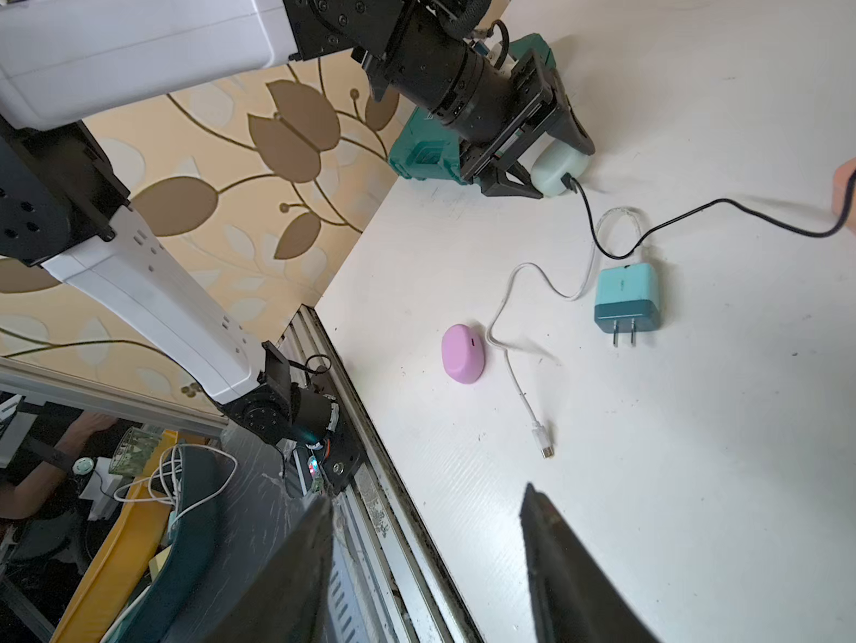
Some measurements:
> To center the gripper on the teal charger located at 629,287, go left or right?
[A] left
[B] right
[B] right
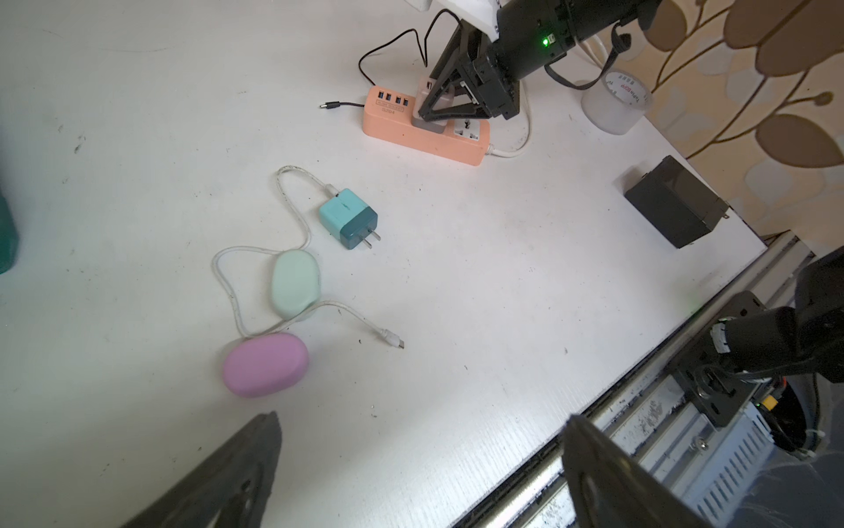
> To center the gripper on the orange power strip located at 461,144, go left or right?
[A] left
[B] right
[B] right
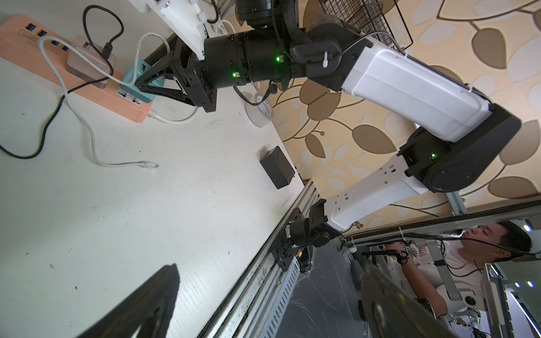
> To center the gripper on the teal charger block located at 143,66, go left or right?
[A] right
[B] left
[B] left
